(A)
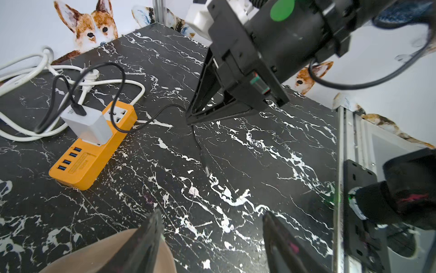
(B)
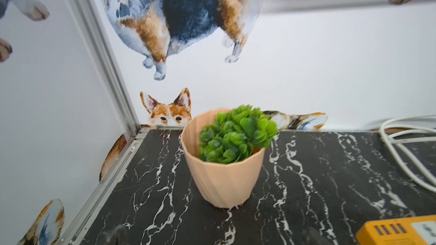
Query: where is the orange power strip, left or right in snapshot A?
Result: Left
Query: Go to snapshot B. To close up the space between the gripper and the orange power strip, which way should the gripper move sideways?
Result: Right
